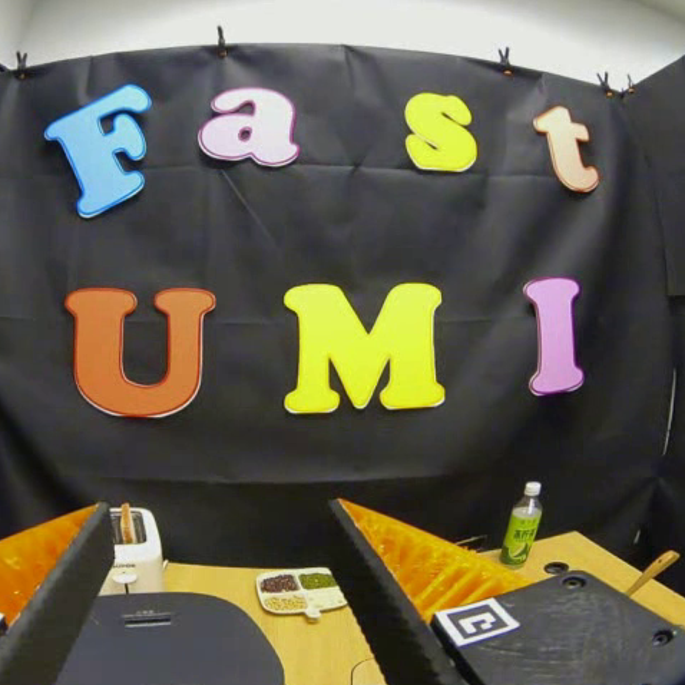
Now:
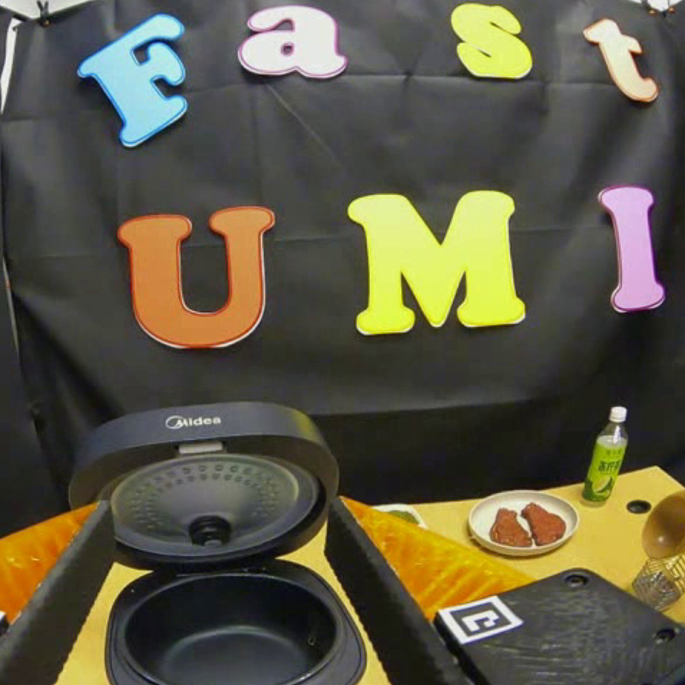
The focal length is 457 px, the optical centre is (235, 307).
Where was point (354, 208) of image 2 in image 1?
[290, 296]
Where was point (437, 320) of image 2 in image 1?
[361, 402]
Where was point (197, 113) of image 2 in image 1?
[152, 191]
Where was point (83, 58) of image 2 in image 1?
[52, 120]
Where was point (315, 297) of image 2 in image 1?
[248, 376]
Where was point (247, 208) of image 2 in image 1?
[190, 290]
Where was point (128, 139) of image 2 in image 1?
[84, 210]
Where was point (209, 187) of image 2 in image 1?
[157, 265]
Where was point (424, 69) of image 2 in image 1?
[372, 160]
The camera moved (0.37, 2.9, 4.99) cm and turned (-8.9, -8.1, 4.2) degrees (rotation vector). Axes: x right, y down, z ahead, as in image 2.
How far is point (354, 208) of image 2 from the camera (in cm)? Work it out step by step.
Match in image 1: (290, 296)
Lens distortion: too large to triangulate
Depth ≈ 80.9 cm
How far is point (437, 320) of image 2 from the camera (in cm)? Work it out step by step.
Match in image 1: (361, 402)
Lens distortion: too large to triangulate
Depth ≈ 79.9 cm
